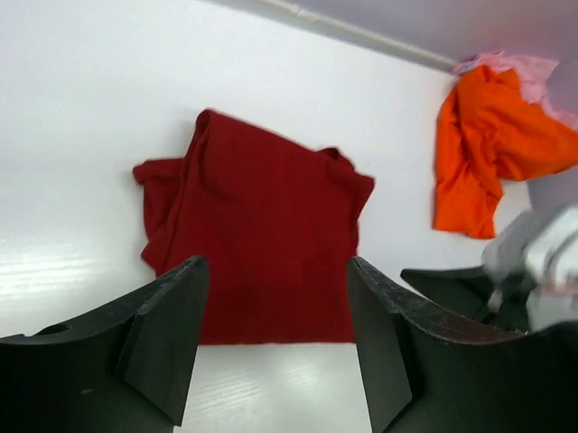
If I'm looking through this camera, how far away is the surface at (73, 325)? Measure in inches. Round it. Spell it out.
three inches
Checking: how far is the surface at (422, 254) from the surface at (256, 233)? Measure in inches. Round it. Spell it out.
eleven inches
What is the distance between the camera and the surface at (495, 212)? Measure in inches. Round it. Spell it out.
twenty-five inches
